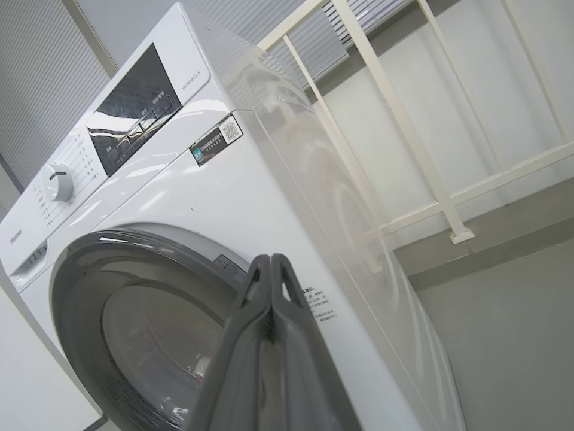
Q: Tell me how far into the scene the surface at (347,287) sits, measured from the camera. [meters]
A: 0.323 meters
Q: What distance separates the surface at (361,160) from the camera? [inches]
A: 52.6 inches
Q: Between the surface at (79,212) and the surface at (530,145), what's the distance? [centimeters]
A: 140.9 centimeters
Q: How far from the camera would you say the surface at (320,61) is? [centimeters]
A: 116.4 centimeters
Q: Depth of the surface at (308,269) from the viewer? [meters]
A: 0.313 meters
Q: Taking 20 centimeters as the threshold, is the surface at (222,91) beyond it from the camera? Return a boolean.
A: true
